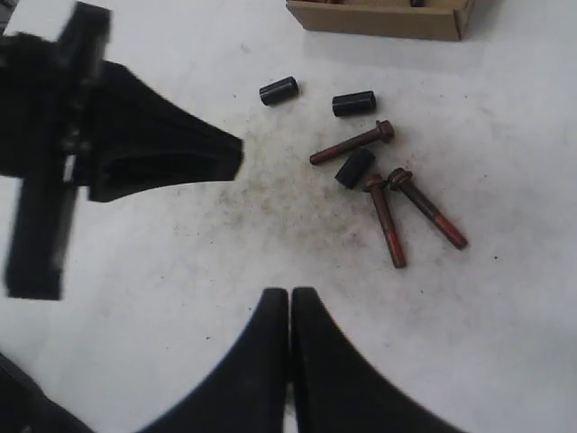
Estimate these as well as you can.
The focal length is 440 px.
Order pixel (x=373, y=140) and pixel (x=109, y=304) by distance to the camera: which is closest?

pixel (x=373, y=140)

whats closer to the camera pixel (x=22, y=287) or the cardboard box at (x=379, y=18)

pixel (x=22, y=287)

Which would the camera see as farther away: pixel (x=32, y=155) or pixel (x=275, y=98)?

pixel (x=275, y=98)

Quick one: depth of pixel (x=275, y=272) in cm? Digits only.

37.7

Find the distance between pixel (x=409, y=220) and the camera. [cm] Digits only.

34.0

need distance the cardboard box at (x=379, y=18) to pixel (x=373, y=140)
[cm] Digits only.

10.1

